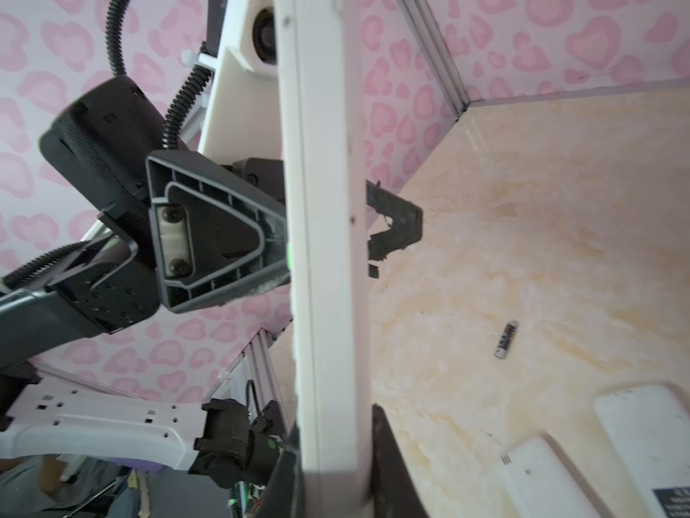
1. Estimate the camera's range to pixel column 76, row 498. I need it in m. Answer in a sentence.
Its depth is about 1.029 m.
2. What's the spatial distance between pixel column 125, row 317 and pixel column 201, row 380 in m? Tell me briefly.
Close to 0.584 m.
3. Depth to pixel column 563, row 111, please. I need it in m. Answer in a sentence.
Its depth is about 0.489 m.
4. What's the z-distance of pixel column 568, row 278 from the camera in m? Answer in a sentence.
It's 0.345 m away.
